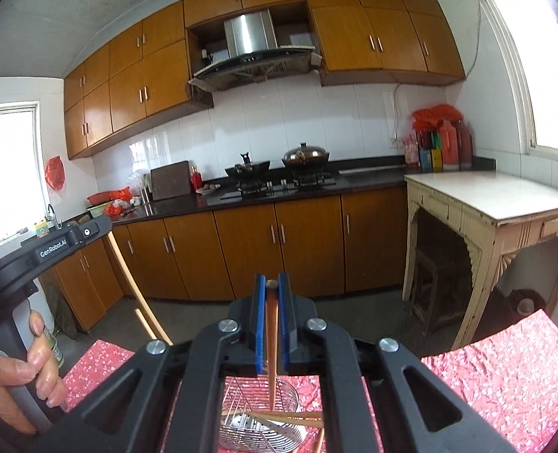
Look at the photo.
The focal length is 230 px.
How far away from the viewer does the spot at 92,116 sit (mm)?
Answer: 1414
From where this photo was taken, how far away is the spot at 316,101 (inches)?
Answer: 62.6
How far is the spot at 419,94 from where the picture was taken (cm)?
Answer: 144.2
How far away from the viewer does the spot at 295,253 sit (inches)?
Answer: 54.9
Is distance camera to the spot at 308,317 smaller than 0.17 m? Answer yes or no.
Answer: Yes.
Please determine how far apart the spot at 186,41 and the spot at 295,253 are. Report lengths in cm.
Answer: 166.8
